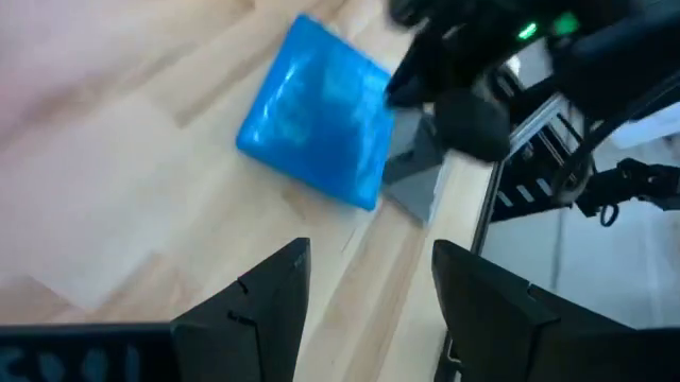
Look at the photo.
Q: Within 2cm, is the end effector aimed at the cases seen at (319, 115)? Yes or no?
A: No.
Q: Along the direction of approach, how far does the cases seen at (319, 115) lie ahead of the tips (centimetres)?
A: Approximately 23.2cm.
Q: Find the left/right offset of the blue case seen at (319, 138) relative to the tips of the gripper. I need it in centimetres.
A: Left 3.3cm.
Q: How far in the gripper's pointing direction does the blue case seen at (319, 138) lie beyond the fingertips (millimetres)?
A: Approximately 220mm.
